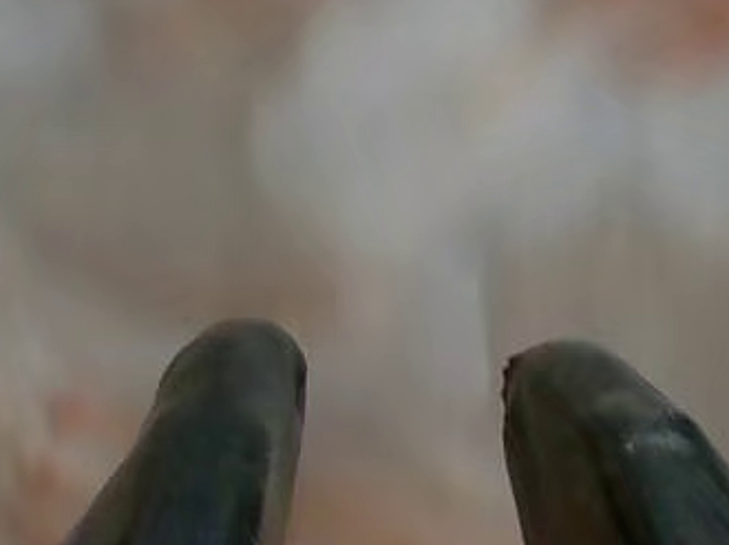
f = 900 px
The z-distance from the camera to pixel (314, 208) is 15.8cm.
Seen from the camera, pixel (540, 349) lies at a depth of 11.1cm.
From the viewpoint of this photo, pixel (628, 95) is 14.4cm away.
Seen from the camera, pixel (670, 1) lies at a depth of 13.6cm.
Of pixel (575, 45) and pixel (460, 272), the one in front from the camera's view is pixel (575, 45).
Pixel (111, 173) is at a depth of 15.6cm.
